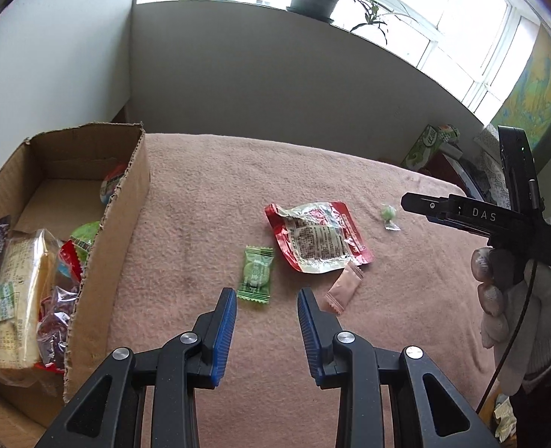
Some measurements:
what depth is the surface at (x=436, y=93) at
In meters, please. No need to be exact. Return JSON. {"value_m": 0.64}
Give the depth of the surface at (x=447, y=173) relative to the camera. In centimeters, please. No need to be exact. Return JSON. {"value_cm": 71}
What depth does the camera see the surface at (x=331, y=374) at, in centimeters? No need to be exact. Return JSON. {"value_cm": 6}
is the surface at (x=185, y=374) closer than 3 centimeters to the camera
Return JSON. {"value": false}
